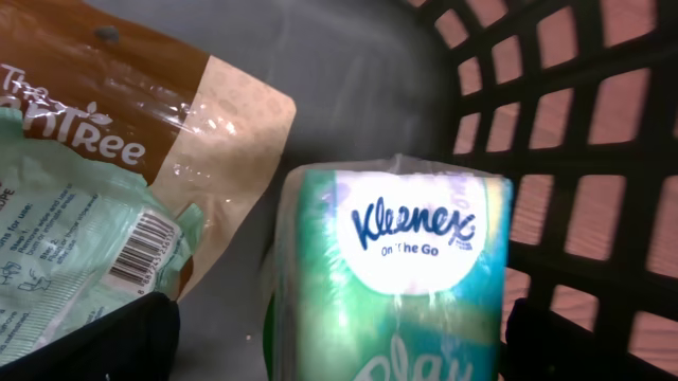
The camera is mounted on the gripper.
Q: In which direction, right or left, would the packet @ [97, 249] travel across the frame if it were brought toward the middle?
A: right
Q: Which edge of the image, right or left, should be trimmed inward to remove the packet @ [97, 249] while keeping the Kleenex pack @ [392, 234]?
A: left
